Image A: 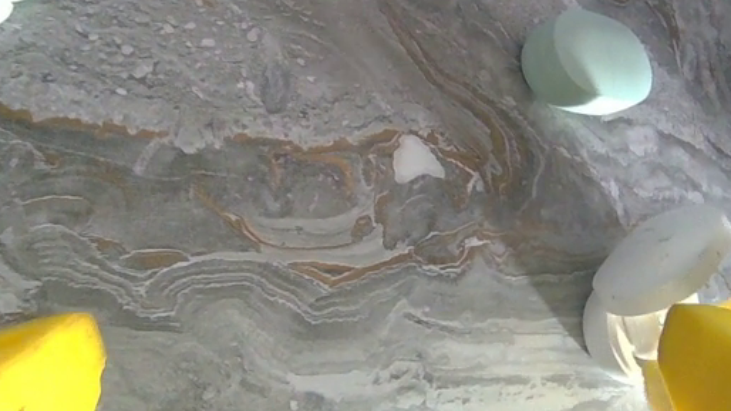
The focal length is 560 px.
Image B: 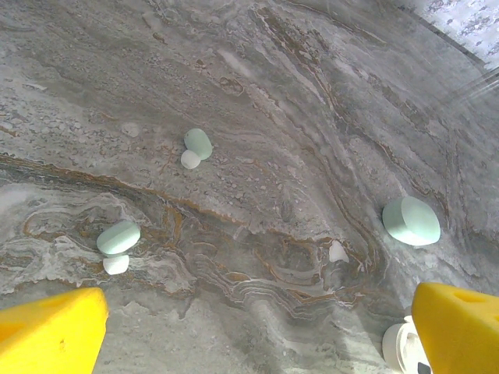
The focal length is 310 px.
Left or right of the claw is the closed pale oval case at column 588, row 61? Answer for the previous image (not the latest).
Right, as far as I can tell.
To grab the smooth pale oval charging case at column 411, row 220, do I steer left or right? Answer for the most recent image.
Hmm, right.
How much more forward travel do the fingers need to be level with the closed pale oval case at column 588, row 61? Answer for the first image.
About 148 millimetres, forward only.
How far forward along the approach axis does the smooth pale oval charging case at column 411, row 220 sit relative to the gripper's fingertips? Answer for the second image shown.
Around 166 millimetres forward.
